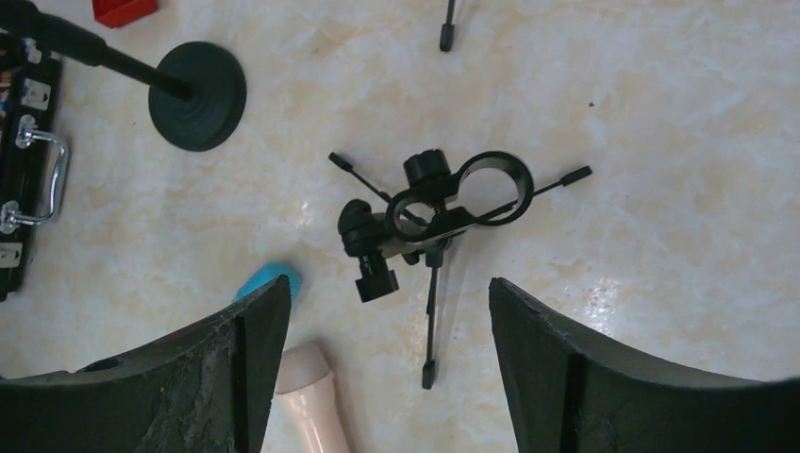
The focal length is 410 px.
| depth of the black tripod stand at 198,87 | 0.396 meters |
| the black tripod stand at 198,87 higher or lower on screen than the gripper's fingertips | higher |
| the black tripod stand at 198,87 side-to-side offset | 0.193 meters to the left |
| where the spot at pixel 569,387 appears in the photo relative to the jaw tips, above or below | below |
